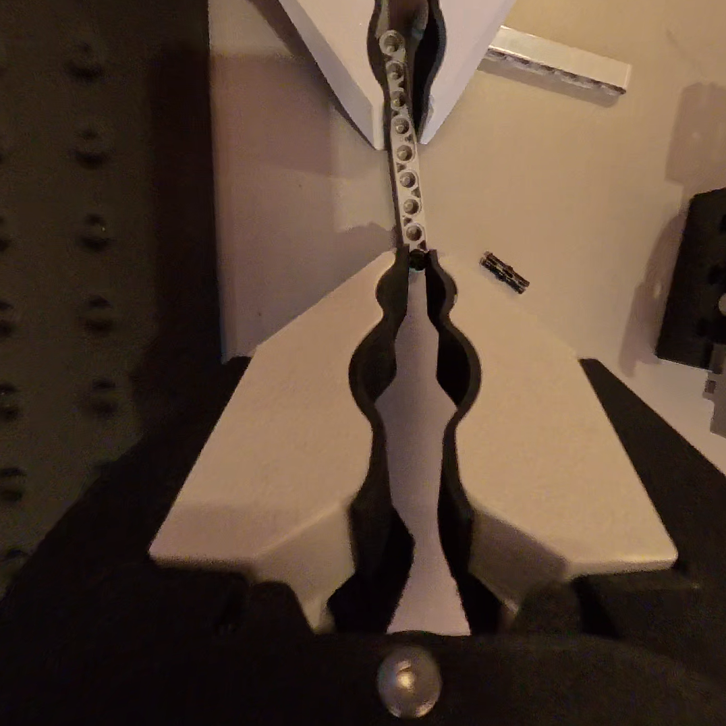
**Question:** In this image, which is closer: the beam at [405, 177] or the surface at [88, 508]?
**Answer:** the surface at [88, 508]

**Question:** Need to know the nearer one: the surface at [700, 234] or the surface at [23, 90].
**Answer:** the surface at [23, 90]

**Question:** From where this photo was taken, how far away is the surface at [420, 316]?
**Answer:** 17.2 centimeters

